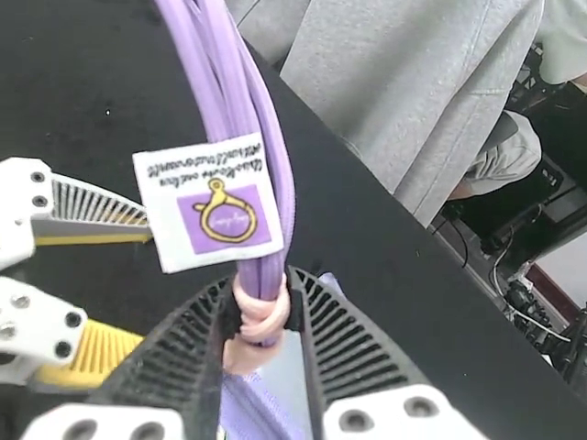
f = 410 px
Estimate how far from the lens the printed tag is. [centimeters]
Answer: 9.9 centimetres
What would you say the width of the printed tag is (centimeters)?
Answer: 3.0 centimetres
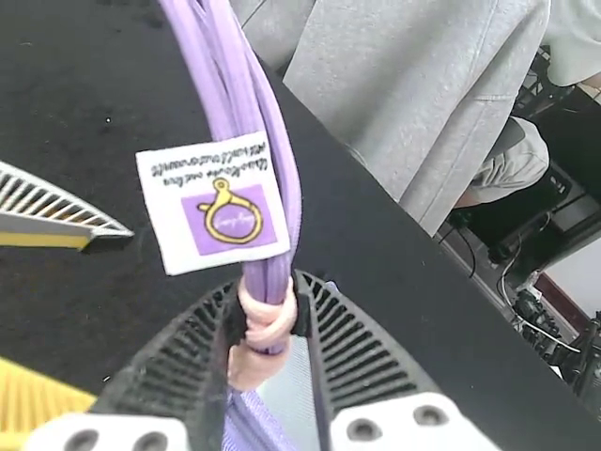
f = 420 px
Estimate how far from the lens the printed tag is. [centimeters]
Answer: 10.0 centimetres
